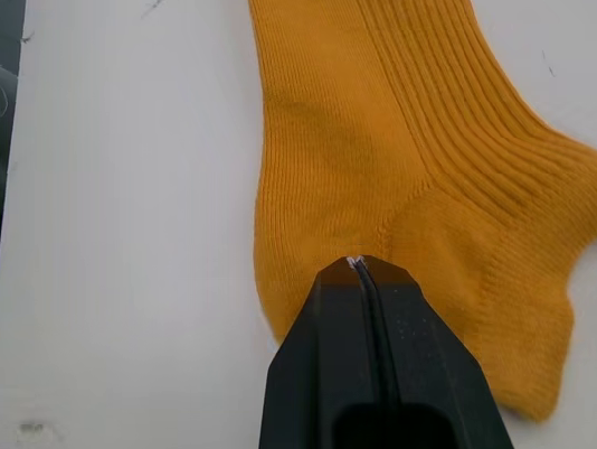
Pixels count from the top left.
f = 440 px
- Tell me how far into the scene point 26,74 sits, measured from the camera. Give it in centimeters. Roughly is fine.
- ~13 centimeters
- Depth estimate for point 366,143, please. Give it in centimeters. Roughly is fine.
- ~11 centimeters
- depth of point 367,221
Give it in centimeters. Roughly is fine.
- ~11 centimeters
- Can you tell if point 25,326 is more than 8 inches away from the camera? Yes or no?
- No
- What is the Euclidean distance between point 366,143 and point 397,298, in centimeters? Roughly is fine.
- ~5 centimeters
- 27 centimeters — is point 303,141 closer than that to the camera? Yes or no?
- Yes
